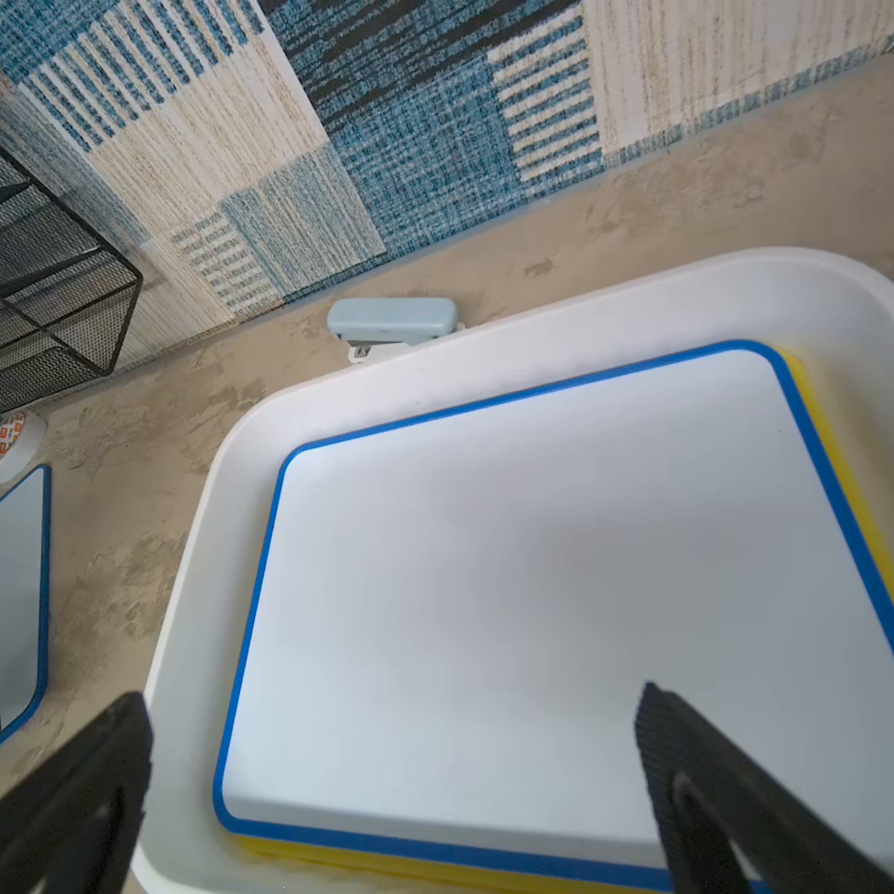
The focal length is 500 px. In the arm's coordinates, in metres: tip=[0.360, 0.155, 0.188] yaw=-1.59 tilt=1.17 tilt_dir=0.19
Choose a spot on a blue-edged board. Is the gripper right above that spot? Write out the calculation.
Blue-edged board: at (503, 604)
Where the gripper would land: (569, 802)
Offset right in the picture ≈ -0.016 m
Offset up in the picture ≈ 0.078 m
Picture right, in the arm's axes = (cos(yaw), sin(yaw)) = (cos(-1.59), sin(-1.59)) = (-0.019, -1.000)
Picture up, in the arm's axes = (-sin(yaw), cos(yaw)) = (1.000, -0.019)
Move = offset right × picture right + offset up × picture up = -0.016 × (-0.019, -1.000) + 0.078 × (1.000, -0.019) = (0.078, 0.015) m
Target = tip + move = (0.360, 0.155) + (0.078, 0.015) = (0.438, 0.170) m
Length of the move = √(0.078² + 0.015²) = 0.079 m
Lined up (within 0.02 m)? 0.079 ≥ 0.02, so no
